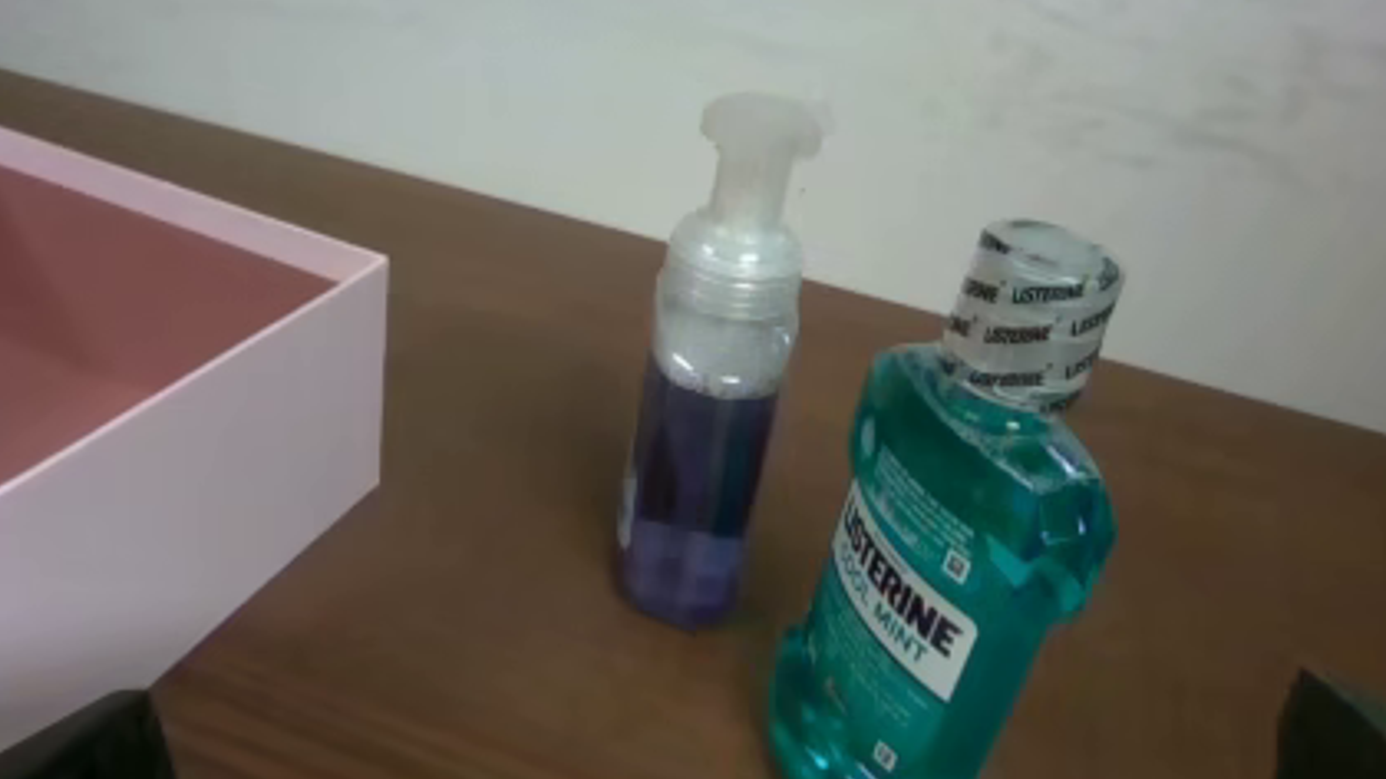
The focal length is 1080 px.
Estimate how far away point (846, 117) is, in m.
0.587
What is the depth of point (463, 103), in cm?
63.9
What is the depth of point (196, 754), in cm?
28.3
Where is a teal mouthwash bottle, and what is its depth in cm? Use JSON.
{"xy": [971, 542], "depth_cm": 23.0}
